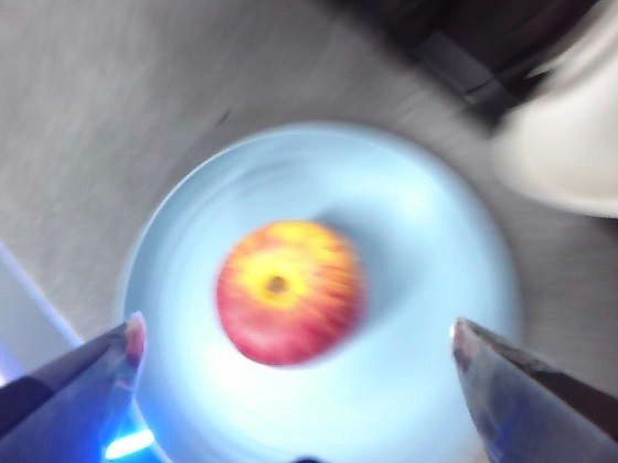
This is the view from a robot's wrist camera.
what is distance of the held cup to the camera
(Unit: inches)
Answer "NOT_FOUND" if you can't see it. NOT_FOUND
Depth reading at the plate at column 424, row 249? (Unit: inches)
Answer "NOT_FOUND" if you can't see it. ~10.5 inches
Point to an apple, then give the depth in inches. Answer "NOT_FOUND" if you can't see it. column 289, row 290, 8.2 inches
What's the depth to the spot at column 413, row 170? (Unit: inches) ~10.4 inches
